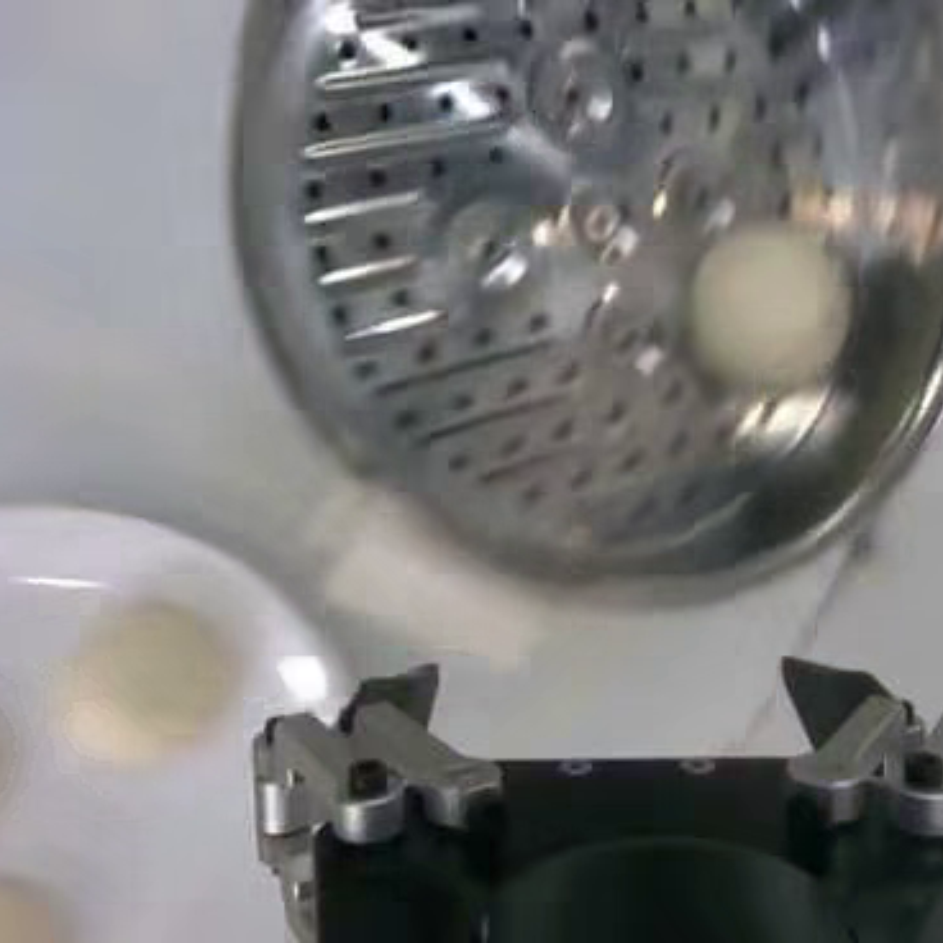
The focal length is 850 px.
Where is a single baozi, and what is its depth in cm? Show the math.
Pixel: (770, 295)
Edges: (771, 221), (771, 395)
Size in pixels = 395 - 221 = 174 px
Actual size ≈ 7.5 cm
Distance from the camera = focal length × actual size / size in pixels = 850 × 7.5 / 174 = 36.6 cm
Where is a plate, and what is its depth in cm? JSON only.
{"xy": [34, 577], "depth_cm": 41.2}
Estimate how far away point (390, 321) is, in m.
0.33
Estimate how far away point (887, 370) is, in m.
0.36
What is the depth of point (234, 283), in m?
0.45
